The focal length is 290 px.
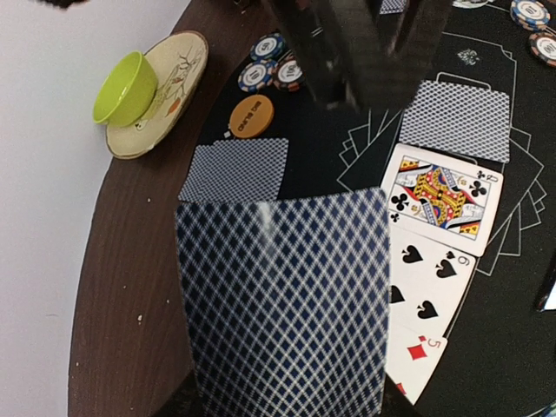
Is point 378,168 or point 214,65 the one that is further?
point 214,65

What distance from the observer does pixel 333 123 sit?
23.4cm

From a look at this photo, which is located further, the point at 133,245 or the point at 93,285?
the point at 93,285

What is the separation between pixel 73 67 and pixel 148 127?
158mm

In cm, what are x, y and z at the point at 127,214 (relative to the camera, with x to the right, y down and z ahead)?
(-20.3, -0.4, 33.8)

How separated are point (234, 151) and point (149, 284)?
0.564 ft

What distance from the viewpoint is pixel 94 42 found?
31.2 cm

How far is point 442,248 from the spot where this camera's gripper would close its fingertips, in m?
0.138

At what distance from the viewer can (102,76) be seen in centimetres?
34.4

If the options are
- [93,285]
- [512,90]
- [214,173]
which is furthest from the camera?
[93,285]

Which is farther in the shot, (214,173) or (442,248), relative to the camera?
(214,173)

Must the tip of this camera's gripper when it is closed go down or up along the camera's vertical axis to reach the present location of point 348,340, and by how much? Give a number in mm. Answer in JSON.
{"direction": "up", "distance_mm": 23}

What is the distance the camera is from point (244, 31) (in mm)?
318

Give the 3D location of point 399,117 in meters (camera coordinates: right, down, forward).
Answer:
(0.089, -0.078, 0.210)

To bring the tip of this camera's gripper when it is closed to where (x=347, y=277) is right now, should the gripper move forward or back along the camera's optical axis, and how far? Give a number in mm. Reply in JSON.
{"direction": "back", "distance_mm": 28}

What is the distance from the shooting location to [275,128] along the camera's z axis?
258 mm

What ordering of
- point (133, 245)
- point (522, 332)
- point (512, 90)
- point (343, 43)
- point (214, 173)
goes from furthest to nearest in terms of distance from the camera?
point (133, 245), point (214, 173), point (512, 90), point (522, 332), point (343, 43)

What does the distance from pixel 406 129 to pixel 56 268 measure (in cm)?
48.1

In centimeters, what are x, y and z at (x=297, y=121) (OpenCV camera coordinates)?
(1.0, -8.5, 24.9)

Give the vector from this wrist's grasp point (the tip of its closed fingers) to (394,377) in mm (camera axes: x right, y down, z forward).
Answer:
(74, 57, 78)

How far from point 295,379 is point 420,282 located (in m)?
0.143

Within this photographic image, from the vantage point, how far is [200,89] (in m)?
0.324

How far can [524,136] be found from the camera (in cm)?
16.3

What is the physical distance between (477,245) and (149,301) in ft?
1.026

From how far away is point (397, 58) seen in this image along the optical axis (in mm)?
62

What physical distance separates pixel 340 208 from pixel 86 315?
44.4 centimetres

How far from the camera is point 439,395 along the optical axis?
0.511ft
